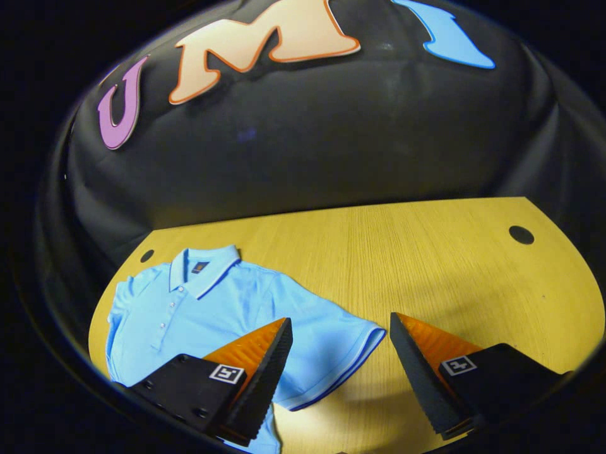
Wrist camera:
The range from the camera to the spot at (272, 297) is twenty-five centimetres.
The range from the camera to the spot at (384, 212) is thirty-four centimetres.
The range from the camera to the spot at (346, 250) is twenty-eight centimetres.
The range from the camera to the spot at (338, 191) is thirty-eight centimetres.
